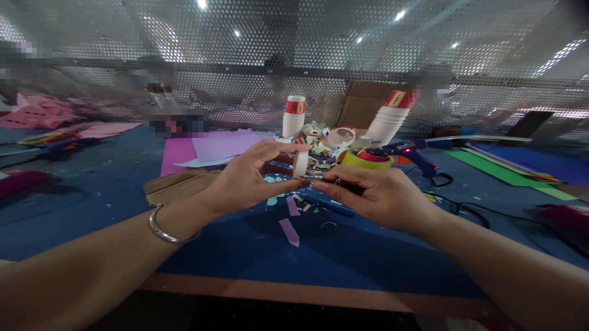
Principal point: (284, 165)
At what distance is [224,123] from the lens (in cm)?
62.1

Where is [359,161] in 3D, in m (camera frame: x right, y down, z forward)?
(0.160, -0.010, 0.312)

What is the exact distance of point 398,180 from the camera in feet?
0.45

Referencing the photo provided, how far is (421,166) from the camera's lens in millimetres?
282

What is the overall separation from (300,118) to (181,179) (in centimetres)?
40.1

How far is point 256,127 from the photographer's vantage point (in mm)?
610

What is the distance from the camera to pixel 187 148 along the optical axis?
42.1 cm

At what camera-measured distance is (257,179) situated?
170 mm

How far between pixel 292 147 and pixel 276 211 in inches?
5.89

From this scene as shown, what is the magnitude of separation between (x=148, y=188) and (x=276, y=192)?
10.30 inches

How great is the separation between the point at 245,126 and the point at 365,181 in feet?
1.91

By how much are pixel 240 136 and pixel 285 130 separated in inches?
6.32

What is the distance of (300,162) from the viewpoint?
0.578 feet

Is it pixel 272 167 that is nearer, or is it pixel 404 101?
pixel 272 167

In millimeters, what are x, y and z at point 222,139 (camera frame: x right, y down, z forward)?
(-207, -113, 483)

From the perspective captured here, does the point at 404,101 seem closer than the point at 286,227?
No

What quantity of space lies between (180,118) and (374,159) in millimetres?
613

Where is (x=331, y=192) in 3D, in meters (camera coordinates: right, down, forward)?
(0.053, 0.042, 0.163)

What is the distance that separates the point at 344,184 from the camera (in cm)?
18.4

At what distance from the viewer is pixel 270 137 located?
510 mm
